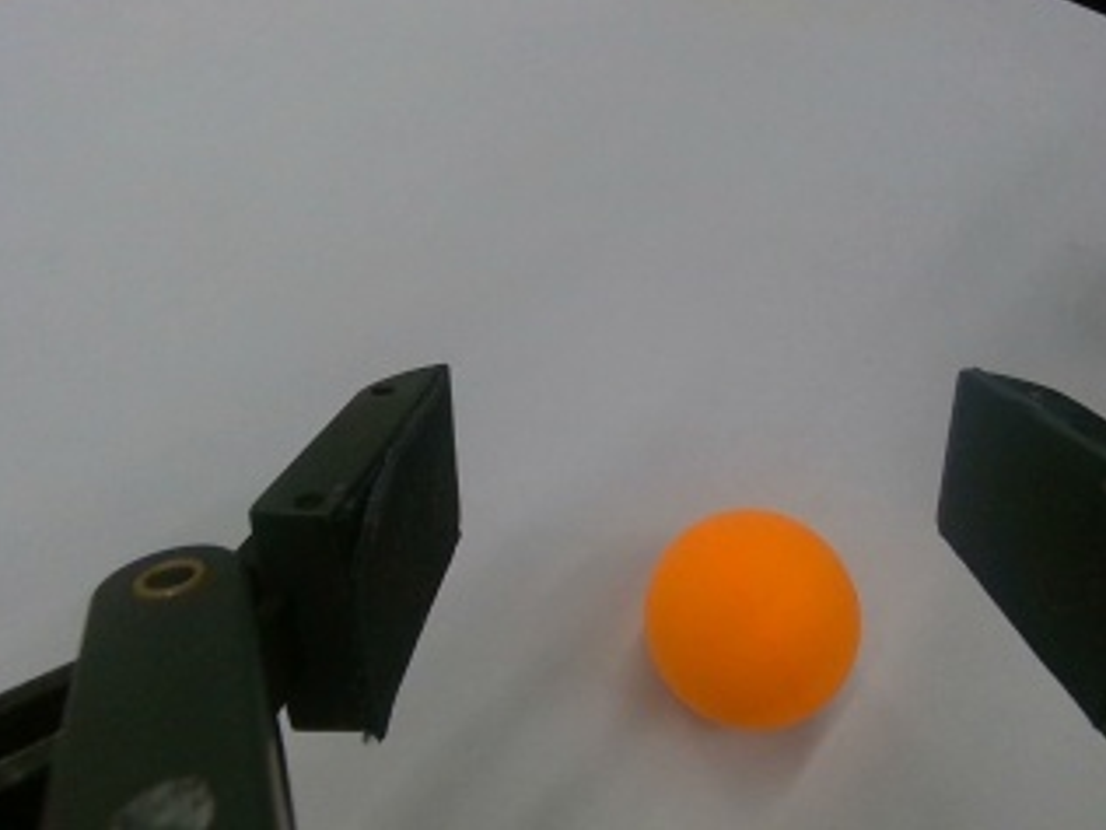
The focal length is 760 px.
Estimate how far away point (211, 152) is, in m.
0.231
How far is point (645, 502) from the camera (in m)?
0.179
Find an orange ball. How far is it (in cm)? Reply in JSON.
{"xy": [750, 618], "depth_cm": 12.9}
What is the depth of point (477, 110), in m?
0.259
